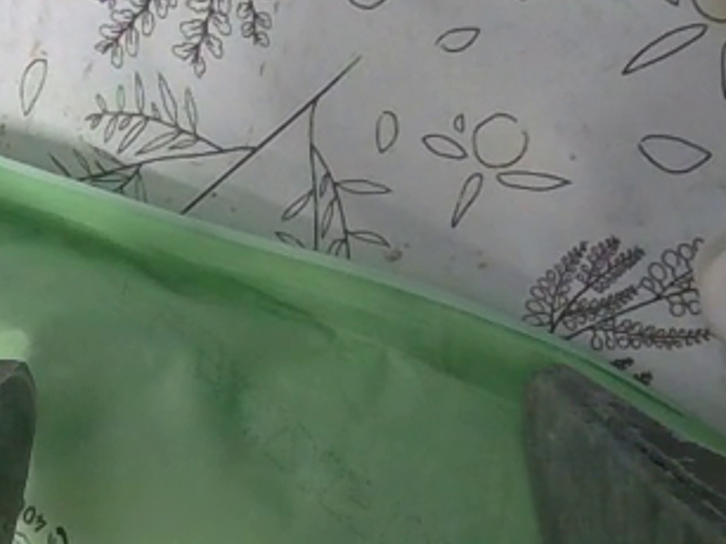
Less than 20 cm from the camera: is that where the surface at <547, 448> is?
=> Yes.
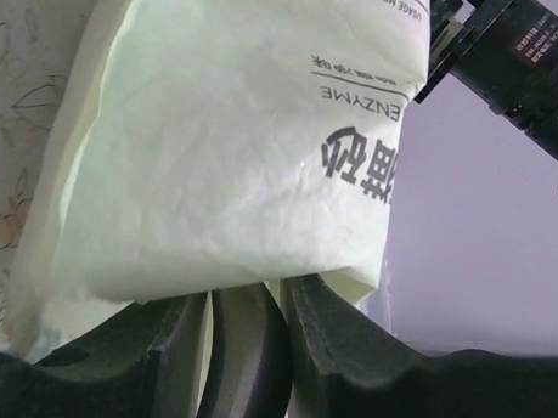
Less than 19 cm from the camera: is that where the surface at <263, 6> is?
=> Yes.
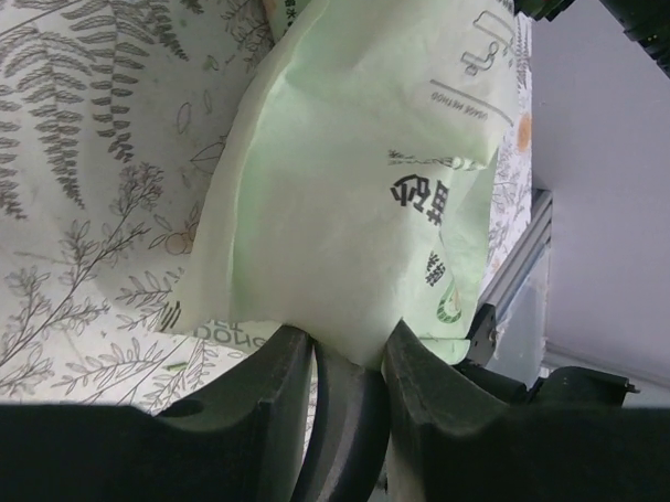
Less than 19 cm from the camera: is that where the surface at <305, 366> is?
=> Yes.
